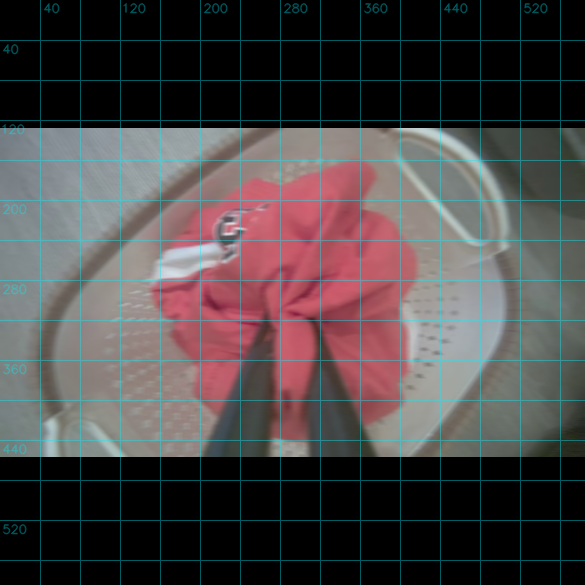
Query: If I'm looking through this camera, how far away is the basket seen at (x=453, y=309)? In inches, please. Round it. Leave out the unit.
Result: 8
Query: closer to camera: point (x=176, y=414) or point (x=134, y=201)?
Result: point (x=176, y=414)
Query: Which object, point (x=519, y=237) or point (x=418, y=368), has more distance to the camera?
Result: point (x=519, y=237)
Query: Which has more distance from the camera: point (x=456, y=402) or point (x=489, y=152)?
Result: point (x=489, y=152)
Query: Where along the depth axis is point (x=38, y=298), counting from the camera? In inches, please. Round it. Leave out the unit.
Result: 11
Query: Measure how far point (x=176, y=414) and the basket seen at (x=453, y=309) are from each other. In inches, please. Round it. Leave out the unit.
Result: 11
